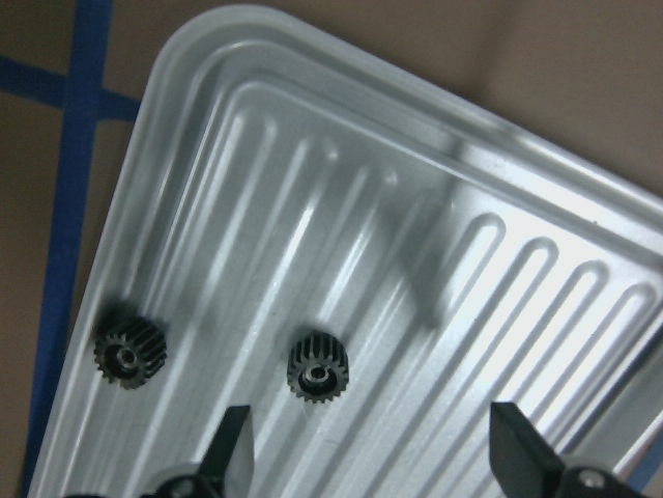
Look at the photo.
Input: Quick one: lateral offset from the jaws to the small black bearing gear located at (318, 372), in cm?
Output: Left: 1.7 cm
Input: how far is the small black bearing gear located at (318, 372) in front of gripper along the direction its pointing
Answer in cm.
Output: Around 0.7 cm
